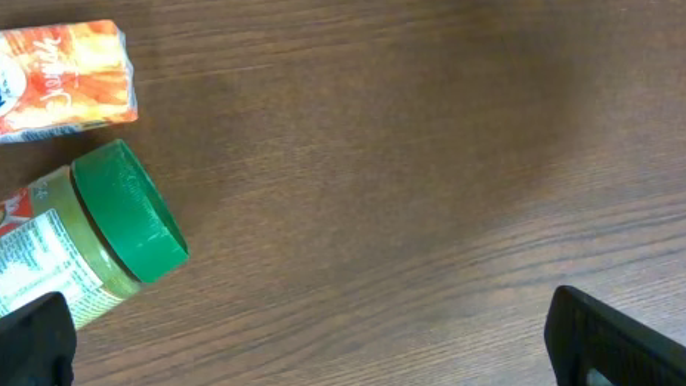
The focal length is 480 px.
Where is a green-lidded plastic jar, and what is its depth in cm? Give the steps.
Pixel: (80, 237)
Edge pixels: (21, 189), (93, 318)
Size in the image = sqrt((93 - 21)^2 + (318 - 189)^2) = 148 px
Actual size: about 6.2 cm
Distance from the camera = focal length * actual size / size in the image = 480 * 6.2 / 148 = 20.1 cm
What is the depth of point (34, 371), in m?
0.083
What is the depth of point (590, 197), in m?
0.306
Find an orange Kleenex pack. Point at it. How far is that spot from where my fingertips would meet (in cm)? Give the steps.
Where the fingertips would meet: pixel (308, 317), depth: about 9.5 cm
Orange Kleenex pack: pixel (48, 86), depth: about 23.7 cm
Forward = object depth - fingertip depth = 23.7 - 9.5 = 14.2 cm
Right of the fingertips: about -13.1 cm
Down from the fingertips: about -6.4 cm
Distance = sqrt(forward^2 + right^2 + down^2) = sqrt(14.2^2 + (-13.1)^2 + (-6.4)^2) = 20.4 cm
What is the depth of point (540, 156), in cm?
30.5
